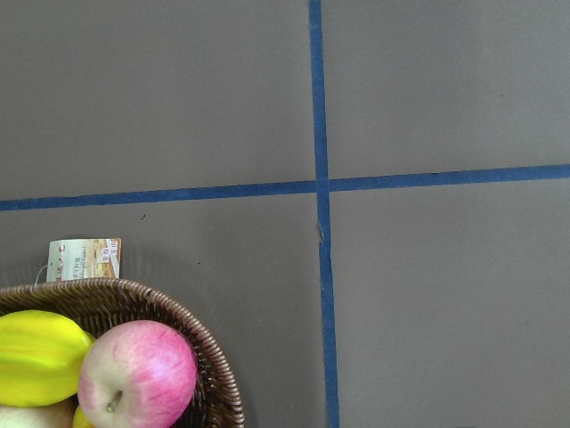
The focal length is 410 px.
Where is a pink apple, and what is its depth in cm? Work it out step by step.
Pixel: (139, 372)
Edge pixels: (80, 374), (196, 374)
Size in pixels = 196 - 80 = 116 px
Actual size ≈ 7.9 cm
Depth = focal length · actual size / size in pixels = 410 · 7.9 / 116 = 27.9 cm
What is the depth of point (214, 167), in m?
0.35
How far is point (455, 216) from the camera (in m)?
0.32
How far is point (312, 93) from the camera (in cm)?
34.1
